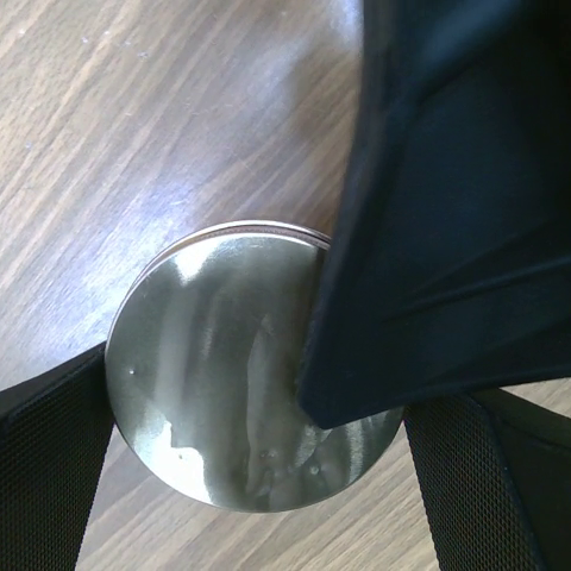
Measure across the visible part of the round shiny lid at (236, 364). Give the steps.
Physical span ≈ 8.1 cm
Edges: (183, 240), (297, 507)
Span in the image = √((297 - 183)² + (507 - 240)²) = 290 px
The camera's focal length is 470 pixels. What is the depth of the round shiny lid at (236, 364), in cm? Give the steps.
Distance = focal length · physical span / span in the image = 470 · 8.1 / 290 = 13.1 cm
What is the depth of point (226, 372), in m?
0.122
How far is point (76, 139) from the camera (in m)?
0.181
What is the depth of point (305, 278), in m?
0.116
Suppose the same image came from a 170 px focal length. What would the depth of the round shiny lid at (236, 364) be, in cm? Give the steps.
Distance = focal length · physical span / span in the image = 170 · 8.1 / 290 = 4.7 cm
